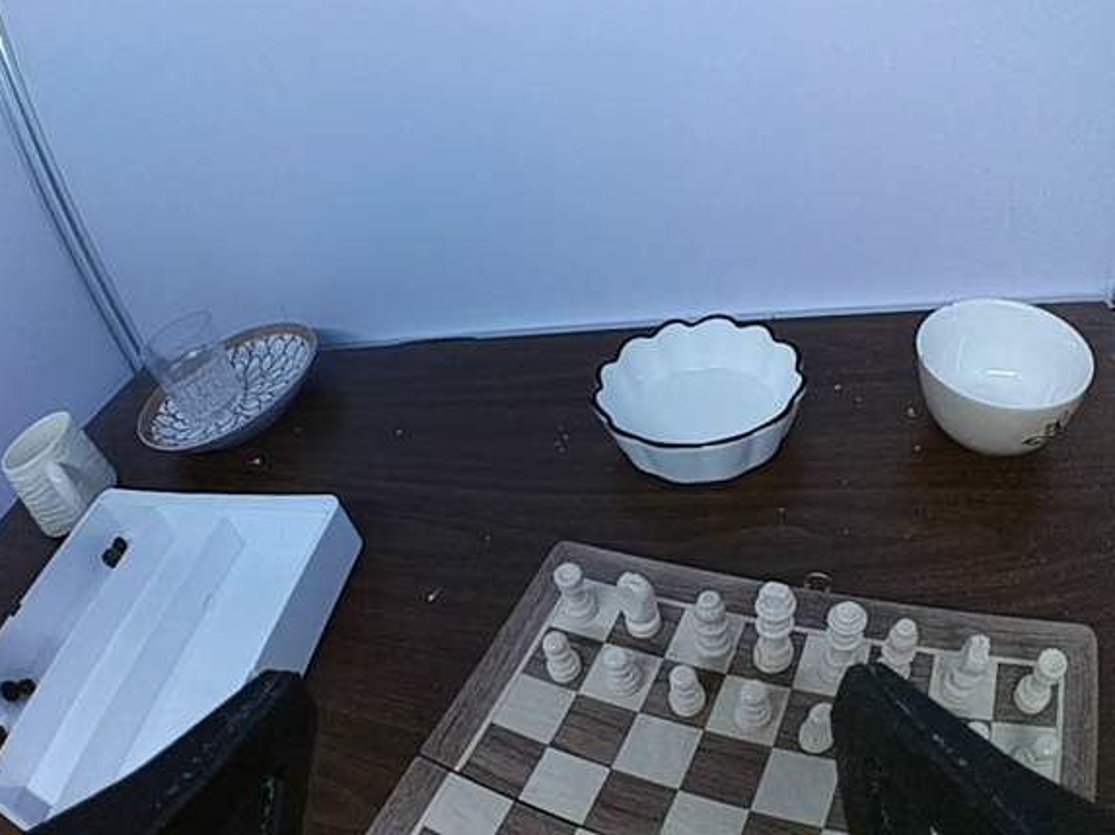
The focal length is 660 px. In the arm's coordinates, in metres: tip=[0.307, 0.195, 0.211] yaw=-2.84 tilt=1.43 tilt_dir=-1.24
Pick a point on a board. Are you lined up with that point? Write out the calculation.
Board: pixel (530, 752)
Where the gripper would land if lowered vertically: below the image
Offset right in the image ≈ -0.062 m
Offset up in the image ≈ 0.076 m
Image right, in the arm's axes = (cos(yaw), sin(yaw)) = (cos(-2.84), sin(-2.84)) = (-0.955, -0.297)
Image up, in the arm's axes = (-sin(yaw), cos(yaw)) = (0.297, -0.955)
Move = offset right * image right + offset up * image up = -0.062 * (-0.955, -0.297) + 0.076 * (0.297, -0.955) = (0.082, -0.054) m
Target = tip + move = (0.307, 0.195) + (0.082, -0.054) = (0.389, 0.141) m
Distance to move = sqrt(0.082^2 + (-0.054)^2) = 0.098 m
Lined up (within 0.02 m)? 0.098 >= 0.02, so no
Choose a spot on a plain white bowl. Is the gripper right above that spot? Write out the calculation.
Plain white bowl: pixel (1007, 368)
Where the gripper would land if lowered vertically: below the image
Offset right in the image ≈ 0.260 m
Offset up in the image ≈ 0.268 m
Image right, in the arm's axes = (cos(yaw), sin(yaw)) = (cos(-2.84), sin(-2.84)) = (-0.955, -0.297)
Image up, in the arm's axes = (-sin(yaw), cos(yaw)) = (0.297, -0.955)
Move = offset right * image right + offset up * image up = 0.260 * (-0.955, -0.297) + 0.268 * (0.297, -0.955) = (-0.169, -0.333) m
Target = tip + move = (0.307, 0.195) + (-0.169, -0.333) = (0.138, -0.138) m
Distance to move = sqrt((-0.169)^2 + (-0.333)^2) = 0.373 m
Lined up (within 0.02 m)? 0.373 >= 0.02, so no
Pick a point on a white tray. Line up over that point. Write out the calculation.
White tray: pixel (224, 590)
Where the gripper would land if lowered vertically: below the image
Offset right in the image ≈ -0.292 m
Offset up in the image ≈ 0.204 m
Image right, in the arm's axes = (cos(yaw), sin(yaw)) = (cos(-2.84), sin(-2.84)) = (-0.955, -0.297)
Image up, in the arm's axes = (-sin(yaw), cos(yaw)) = (0.297, -0.955)
Move = offset right * image right + offset up * image up = -0.292 * (-0.955, -0.297) + 0.204 * (0.297, -0.955) = (0.339, -0.108) m
Target = tip + move = (0.307, 0.195) + (0.339, -0.108) = (0.646, 0.087) m
Distance to move = sqrt(0.339^2 + (-0.108)^2) = 0.356 m
Already lined up (within 0.02 m)? 0.356 >= 0.02, so no
